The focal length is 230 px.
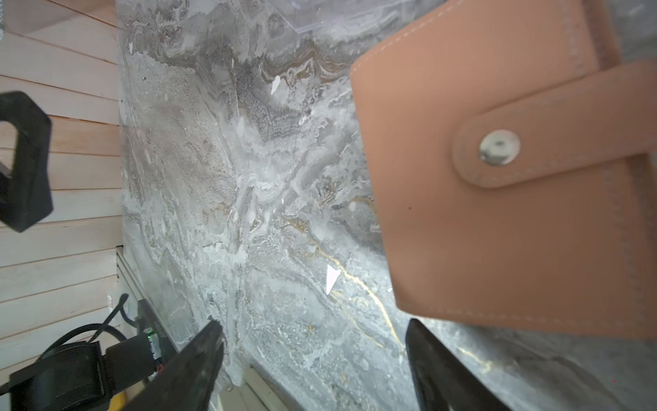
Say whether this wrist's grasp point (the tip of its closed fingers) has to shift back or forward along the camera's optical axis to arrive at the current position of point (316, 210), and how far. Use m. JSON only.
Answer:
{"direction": "forward", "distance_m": 0.056}

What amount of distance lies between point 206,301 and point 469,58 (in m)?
0.296

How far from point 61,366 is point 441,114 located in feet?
1.471

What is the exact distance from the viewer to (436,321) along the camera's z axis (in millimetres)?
109

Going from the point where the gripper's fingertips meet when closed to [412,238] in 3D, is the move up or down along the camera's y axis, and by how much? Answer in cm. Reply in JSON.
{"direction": "up", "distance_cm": 3.8}

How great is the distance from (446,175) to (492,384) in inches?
3.41

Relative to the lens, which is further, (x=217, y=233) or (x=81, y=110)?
(x=81, y=110)

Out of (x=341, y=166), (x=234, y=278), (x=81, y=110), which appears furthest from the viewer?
(x=81, y=110)

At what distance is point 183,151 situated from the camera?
27.6 cm

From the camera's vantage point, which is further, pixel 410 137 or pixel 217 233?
pixel 217 233

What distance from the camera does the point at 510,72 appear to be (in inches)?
2.85

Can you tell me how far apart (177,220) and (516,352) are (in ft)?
1.112

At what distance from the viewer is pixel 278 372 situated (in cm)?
18.8

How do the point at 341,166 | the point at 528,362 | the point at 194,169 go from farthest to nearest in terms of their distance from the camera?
the point at 194,169
the point at 341,166
the point at 528,362

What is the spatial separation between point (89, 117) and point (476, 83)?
0.645 metres

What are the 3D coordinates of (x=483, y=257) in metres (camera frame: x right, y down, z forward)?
(0.057, 0.017, 0.077)

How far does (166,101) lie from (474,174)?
0.354 metres

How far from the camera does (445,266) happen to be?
84 mm

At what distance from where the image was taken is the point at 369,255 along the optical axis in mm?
129

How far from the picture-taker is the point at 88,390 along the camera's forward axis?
0.272 metres

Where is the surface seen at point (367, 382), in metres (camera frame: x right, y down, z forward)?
(0.031, 0.099, 0.135)

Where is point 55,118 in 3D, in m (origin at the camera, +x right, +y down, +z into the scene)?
(-0.485, -0.147, 0.428)

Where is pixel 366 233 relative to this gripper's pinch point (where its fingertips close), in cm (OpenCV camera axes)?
(2.8, -3.4, 3.4)

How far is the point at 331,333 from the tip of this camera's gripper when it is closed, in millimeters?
63

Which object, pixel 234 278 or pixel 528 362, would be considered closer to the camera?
pixel 528 362

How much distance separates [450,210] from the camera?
8.2 cm

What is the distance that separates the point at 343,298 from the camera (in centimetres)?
14.2
